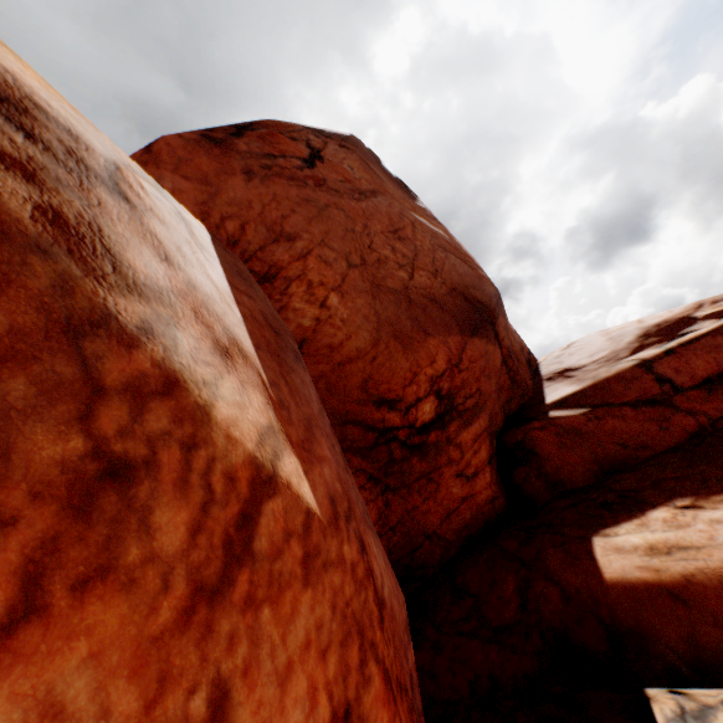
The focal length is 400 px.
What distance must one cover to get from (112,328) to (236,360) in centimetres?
115

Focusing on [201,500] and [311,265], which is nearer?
[201,500]

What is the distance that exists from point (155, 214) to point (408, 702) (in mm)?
4337

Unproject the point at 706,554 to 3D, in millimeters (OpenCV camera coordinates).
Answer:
(5299, 2957, 6126)

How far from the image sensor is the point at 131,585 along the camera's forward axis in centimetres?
151

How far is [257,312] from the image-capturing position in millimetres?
4138

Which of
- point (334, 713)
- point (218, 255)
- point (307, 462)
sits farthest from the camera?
point (218, 255)

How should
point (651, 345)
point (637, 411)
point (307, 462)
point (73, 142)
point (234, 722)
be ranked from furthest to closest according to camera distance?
point (651, 345) → point (637, 411) → point (307, 462) → point (73, 142) → point (234, 722)

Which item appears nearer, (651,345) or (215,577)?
(215,577)

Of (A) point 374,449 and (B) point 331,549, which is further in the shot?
(A) point 374,449

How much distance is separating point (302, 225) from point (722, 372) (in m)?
10.3

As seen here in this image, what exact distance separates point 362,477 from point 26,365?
719 cm

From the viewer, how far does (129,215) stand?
236cm

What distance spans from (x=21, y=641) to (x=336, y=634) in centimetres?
191

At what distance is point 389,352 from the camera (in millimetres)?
7722

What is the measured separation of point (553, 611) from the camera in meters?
6.33

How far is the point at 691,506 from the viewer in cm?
710

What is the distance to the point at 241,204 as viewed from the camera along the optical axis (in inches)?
290

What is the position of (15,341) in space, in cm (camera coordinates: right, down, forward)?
(-117, -7, 136)

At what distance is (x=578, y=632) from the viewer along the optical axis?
6.03 metres

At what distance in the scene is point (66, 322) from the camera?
1.53 m

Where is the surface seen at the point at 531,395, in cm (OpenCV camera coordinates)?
(491, 97, 1146)

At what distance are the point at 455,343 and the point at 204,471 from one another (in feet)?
24.7
